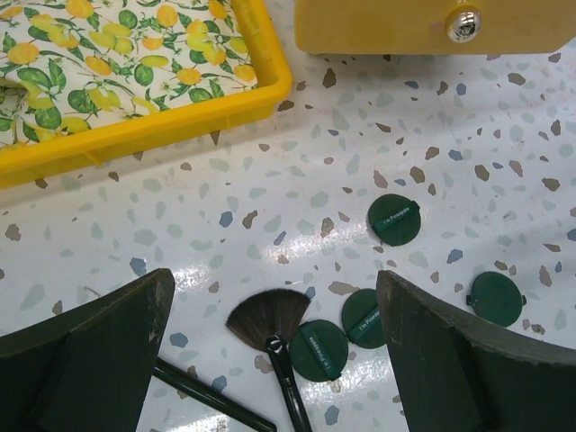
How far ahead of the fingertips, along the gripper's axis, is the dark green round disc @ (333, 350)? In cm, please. 4 centimetres
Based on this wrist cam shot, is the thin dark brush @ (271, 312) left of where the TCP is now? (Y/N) Y
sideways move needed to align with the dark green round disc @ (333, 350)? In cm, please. Right by 4 centimetres
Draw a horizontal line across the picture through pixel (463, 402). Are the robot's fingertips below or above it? Above
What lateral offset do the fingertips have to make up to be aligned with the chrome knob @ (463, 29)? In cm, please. Right by 12 centimetres
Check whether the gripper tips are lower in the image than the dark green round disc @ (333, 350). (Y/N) N
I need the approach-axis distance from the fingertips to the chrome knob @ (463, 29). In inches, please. 7 inches
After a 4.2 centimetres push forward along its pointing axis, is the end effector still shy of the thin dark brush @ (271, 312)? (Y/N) Y
